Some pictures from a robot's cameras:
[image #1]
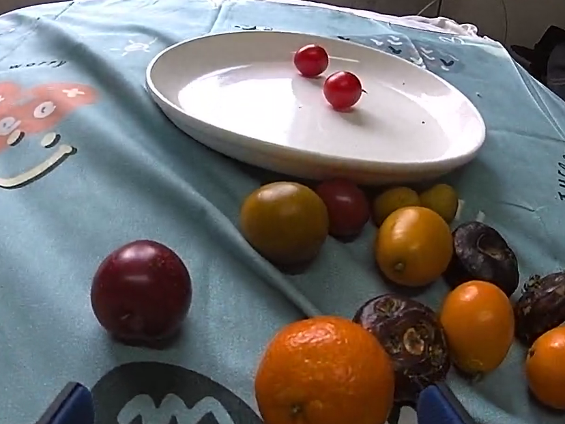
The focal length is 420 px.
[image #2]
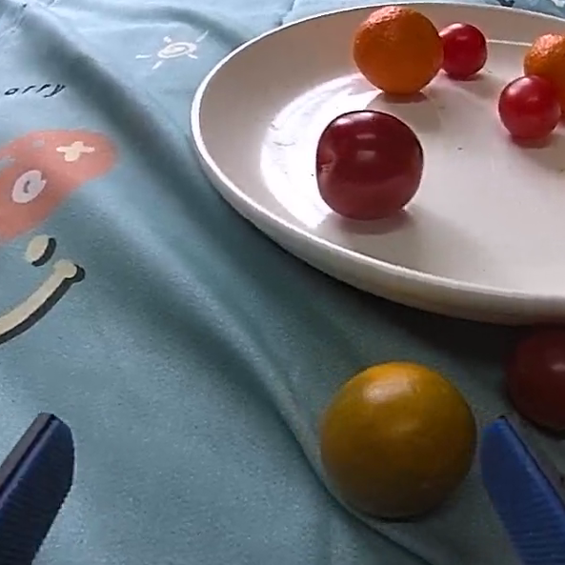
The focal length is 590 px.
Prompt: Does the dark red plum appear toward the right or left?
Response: right

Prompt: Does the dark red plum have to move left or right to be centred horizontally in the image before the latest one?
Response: right

